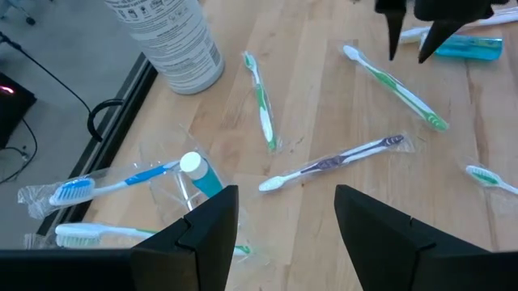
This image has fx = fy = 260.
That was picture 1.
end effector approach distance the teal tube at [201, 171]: 5.5 inches
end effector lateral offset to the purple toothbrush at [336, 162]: right: 3.1 inches
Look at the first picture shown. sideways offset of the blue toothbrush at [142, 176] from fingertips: left: 5.1 inches
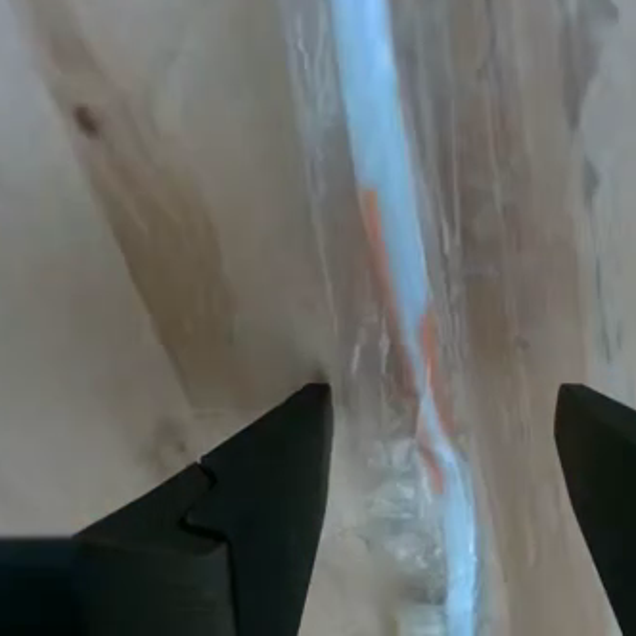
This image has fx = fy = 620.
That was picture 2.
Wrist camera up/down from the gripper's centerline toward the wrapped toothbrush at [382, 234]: up
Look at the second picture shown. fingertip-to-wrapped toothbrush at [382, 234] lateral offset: left: 0.4 inches
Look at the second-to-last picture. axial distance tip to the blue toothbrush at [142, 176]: 5.4 inches
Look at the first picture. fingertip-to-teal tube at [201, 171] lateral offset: left: 2.8 inches
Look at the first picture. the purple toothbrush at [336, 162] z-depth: 12.4 inches
